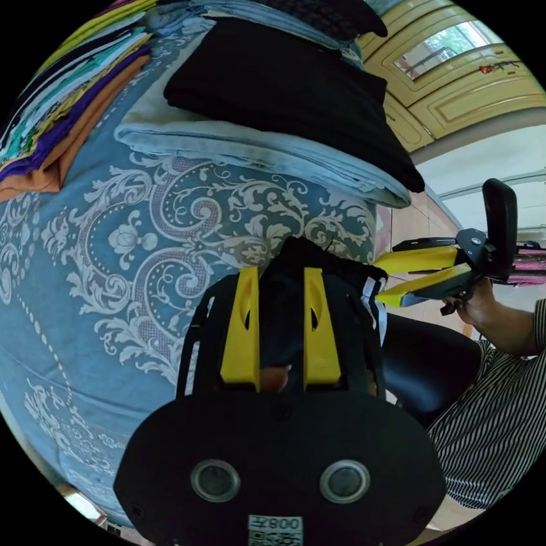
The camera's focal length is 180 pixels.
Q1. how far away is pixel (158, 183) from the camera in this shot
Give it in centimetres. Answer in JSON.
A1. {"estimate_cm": 29.3}

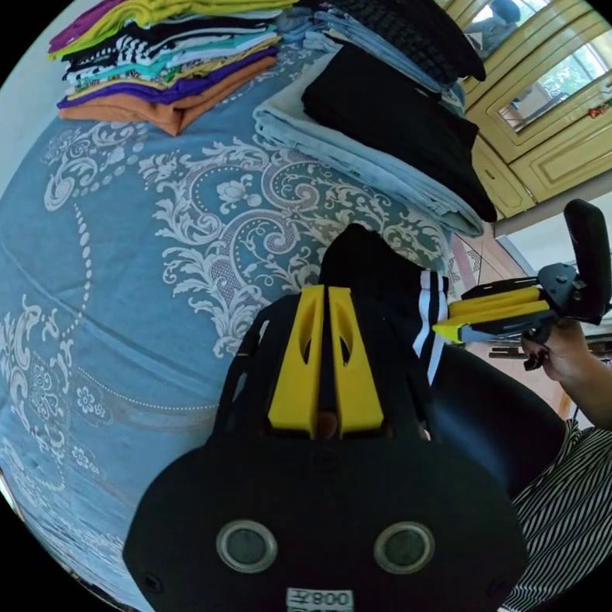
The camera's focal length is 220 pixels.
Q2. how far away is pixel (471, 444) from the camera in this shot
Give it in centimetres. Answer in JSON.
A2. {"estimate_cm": 35.7}

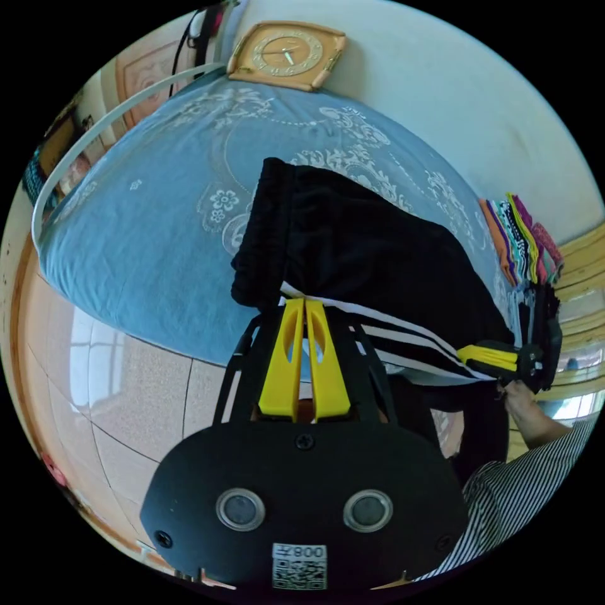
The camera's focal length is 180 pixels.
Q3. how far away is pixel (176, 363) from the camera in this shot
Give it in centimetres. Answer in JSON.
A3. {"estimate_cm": 100.8}

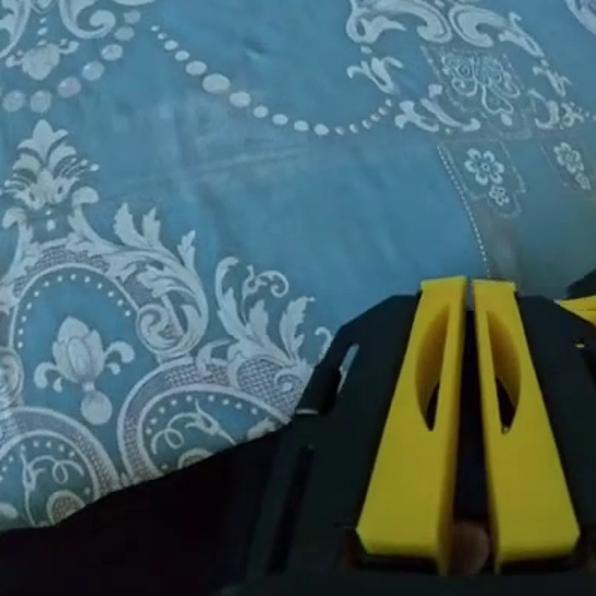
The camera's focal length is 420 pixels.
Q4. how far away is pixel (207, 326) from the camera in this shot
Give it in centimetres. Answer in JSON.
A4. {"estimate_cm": 42.7}

